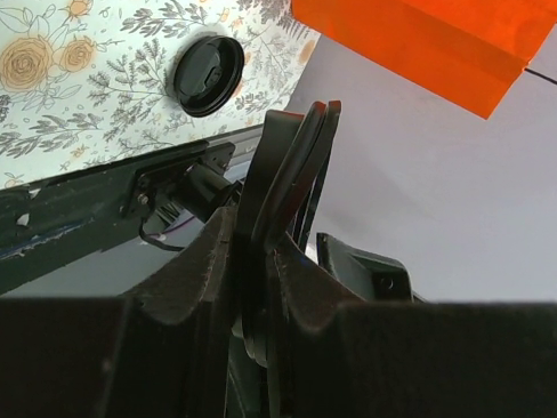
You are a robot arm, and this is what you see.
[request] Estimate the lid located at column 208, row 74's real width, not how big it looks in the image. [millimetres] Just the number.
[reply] 89
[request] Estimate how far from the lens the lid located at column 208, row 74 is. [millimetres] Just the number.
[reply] 479
